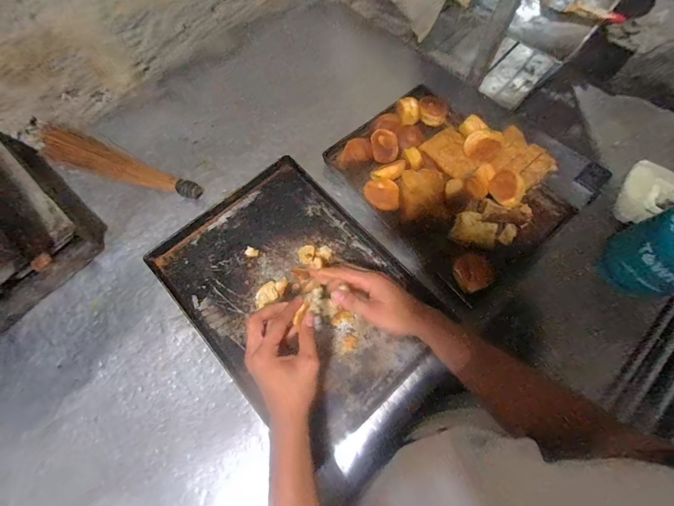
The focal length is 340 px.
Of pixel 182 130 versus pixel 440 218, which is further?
pixel 182 130

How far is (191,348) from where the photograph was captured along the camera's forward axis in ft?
1.988

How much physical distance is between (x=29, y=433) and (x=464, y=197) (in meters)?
0.856

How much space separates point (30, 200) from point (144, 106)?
0.299 meters

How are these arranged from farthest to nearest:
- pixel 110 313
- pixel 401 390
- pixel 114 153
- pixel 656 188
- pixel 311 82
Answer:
pixel 656 188, pixel 311 82, pixel 114 153, pixel 110 313, pixel 401 390

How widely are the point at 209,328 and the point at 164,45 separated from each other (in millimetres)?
687

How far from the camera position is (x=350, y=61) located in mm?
816

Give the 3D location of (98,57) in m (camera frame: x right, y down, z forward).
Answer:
(-0.495, -0.406, 0.709)

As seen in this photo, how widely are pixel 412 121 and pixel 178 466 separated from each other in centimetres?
75.0

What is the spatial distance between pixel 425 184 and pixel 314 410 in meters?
0.437

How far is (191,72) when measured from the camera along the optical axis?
771mm

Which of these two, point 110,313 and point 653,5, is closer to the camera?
point 110,313

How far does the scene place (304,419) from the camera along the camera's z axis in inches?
15.52

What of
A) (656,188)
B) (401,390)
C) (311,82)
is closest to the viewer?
(401,390)

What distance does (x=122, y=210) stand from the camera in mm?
681

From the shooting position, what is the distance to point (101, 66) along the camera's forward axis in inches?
28.43

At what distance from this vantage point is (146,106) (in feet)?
2.449

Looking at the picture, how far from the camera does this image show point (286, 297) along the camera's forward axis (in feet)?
2.067

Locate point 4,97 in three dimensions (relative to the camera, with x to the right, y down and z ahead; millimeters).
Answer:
(-634, -297, 652)

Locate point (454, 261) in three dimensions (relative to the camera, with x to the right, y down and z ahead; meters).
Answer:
(0.216, 0.016, 0.630)

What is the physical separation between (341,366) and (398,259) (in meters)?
0.222

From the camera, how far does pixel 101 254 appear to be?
0.649 metres

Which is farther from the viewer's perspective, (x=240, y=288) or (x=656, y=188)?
(x=656, y=188)
